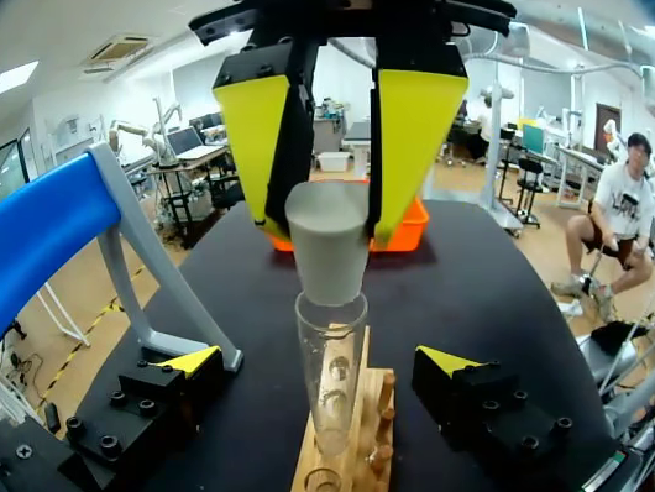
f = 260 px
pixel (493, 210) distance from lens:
209.2cm
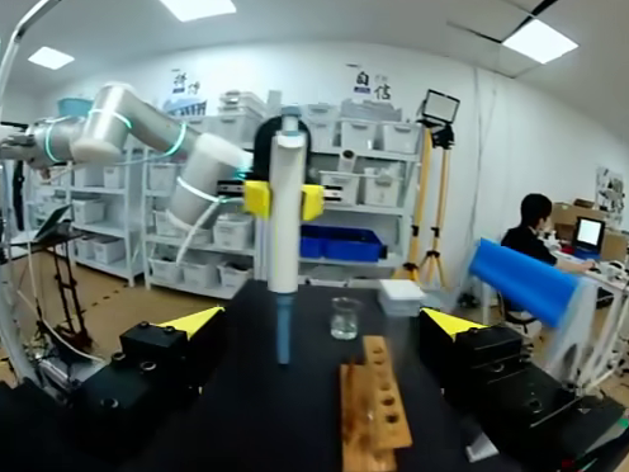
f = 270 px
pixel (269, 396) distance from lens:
38.2cm
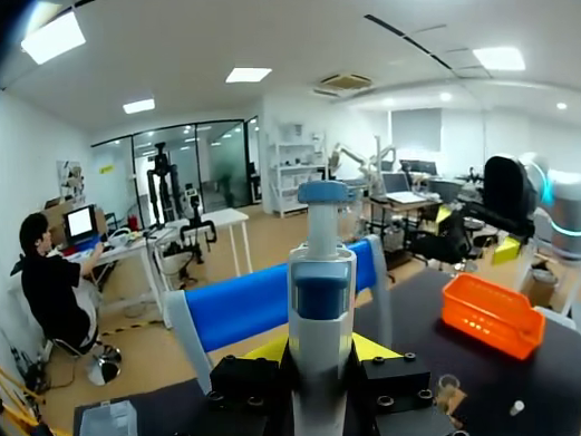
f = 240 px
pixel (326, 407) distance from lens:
8.0cm
